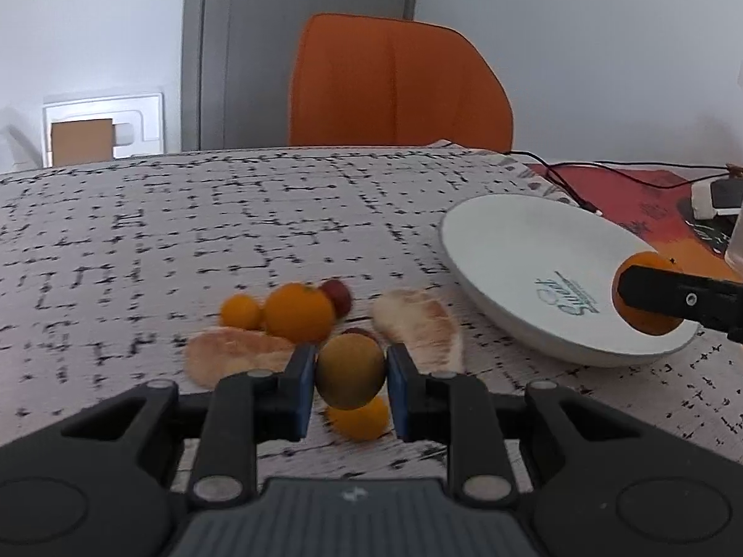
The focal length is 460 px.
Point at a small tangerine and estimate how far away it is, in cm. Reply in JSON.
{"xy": [242, 312], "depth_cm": 24.4}
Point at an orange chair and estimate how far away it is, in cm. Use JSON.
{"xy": [398, 80], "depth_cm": 83.6}
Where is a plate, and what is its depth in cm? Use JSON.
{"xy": [513, 253], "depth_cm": 35.5}
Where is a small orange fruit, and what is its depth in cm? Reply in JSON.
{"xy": [358, 420], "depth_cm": 19.7}
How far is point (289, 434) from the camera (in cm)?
9.6
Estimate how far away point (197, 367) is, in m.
0.22
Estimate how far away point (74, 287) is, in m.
0.26
